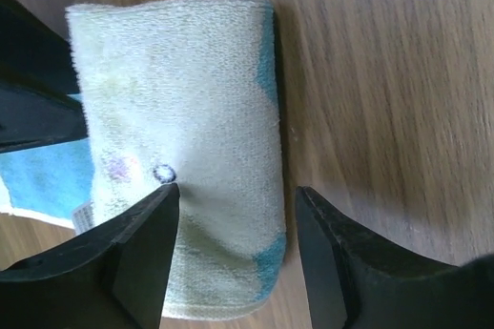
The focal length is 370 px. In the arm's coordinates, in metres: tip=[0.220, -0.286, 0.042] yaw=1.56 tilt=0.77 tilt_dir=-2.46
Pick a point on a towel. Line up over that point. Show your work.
Towel: at (176, 74)
Going straight down, the gripper lands at: (236, 191)
Error right in the image ≈ -0.019 m
Error up in the image ≈ 0.046 m
Image right, in the arm's axes = (cos(yaw), sin(yaw)) = (cos(1.56), sin(1.56)) = (0.011, 1.000)
Image up, in the arm's axes = (-sin(yaw), cos(yaw)) = (-1.000, 0.011)
Move = error right × image right + error up × image up = -0.019 × (0.011, 1.000) + 0.046 × (-1.000, 0.011) = (-0.046, -0.018) m
Target = tip + move = (0.220, -0.286) + (-0.046, -0.018) = (0.174, -0.304) m
Distance to move = √((-0.046)² + (-0.018)²) = 0.049 m
Already lined up (within 0.02 m)? 0.049 ≥ 0.02, so no
